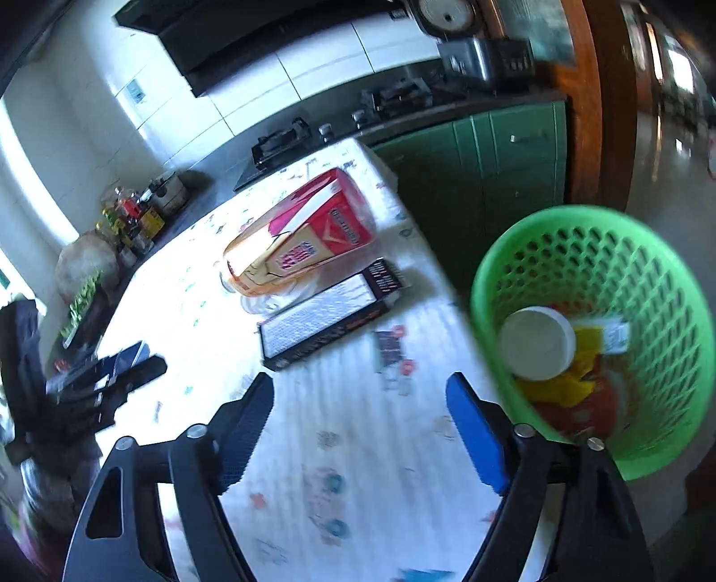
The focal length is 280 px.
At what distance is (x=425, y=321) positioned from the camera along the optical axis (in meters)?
0.20

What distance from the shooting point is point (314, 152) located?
2.079 ft

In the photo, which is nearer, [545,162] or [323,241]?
[323,241]

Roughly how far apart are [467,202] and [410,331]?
74.8 centimetres

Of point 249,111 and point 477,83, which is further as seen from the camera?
point 249,111

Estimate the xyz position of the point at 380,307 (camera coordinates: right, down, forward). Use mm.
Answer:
(18, 2, 210)

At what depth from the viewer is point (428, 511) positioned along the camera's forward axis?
12.0 cm

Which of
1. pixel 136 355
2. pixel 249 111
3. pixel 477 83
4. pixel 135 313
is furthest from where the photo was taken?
pixel 249 111

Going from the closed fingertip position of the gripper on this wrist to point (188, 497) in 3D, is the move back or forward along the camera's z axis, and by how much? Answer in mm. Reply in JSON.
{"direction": "back", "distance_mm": 85}

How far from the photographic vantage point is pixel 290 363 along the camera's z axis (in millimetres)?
220

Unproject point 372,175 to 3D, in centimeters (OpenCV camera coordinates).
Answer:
(2.4, -19.6, 38.5)

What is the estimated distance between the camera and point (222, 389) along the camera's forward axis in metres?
0.23

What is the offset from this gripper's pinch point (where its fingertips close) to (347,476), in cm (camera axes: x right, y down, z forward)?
(-0.7, 7.2, 2.1)

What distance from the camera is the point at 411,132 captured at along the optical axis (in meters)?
0.62

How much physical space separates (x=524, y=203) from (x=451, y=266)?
37.2 cm

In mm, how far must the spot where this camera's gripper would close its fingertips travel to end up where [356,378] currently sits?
66

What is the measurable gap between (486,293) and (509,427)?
15.8 centimetres

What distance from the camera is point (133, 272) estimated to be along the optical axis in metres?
0.76

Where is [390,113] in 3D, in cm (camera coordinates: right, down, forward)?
(10.0, -56.4, 66.8)

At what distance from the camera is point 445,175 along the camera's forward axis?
2.329ft

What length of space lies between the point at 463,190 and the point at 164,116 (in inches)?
49.82

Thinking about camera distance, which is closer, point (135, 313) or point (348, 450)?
point (348, 450)

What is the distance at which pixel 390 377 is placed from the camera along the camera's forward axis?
18.3 cm

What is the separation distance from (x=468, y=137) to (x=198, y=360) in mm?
803

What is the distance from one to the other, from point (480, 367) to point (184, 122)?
135.7 cm

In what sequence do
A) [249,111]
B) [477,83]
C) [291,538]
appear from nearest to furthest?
[291,538]
[477,83]
[249,111]

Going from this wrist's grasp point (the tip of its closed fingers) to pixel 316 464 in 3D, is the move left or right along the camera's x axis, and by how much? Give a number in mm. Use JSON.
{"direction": "left", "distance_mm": 29}
